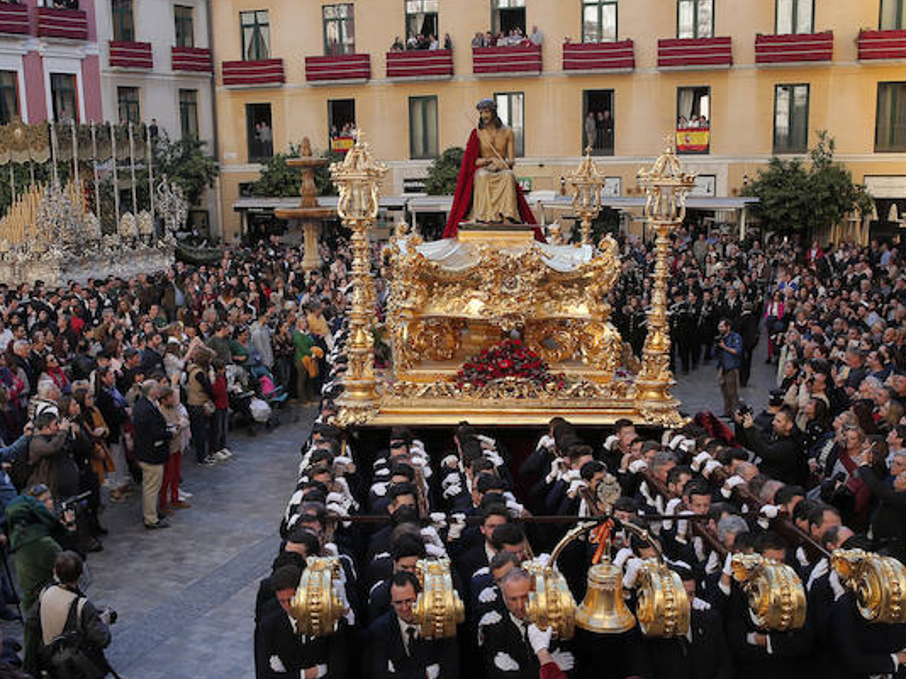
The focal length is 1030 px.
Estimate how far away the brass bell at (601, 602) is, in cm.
510.9
